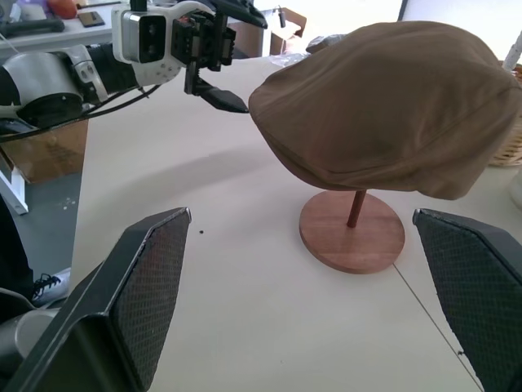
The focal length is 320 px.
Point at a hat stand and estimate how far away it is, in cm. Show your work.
Location: (364, 244)
Opposite edges: (300, 231), (404, 231)
Size in the image = 404 − 300 = 104 px
Actual size ≈ 13.7 cm
Distance from the camera = focal length × actual size / size in the image = 320 × 13.7 / 104 = 42.2 cm
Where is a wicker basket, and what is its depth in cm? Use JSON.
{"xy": [508, 155], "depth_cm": 50.8}
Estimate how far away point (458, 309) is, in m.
0.080
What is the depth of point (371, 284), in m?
0.376
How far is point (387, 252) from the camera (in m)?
0.399
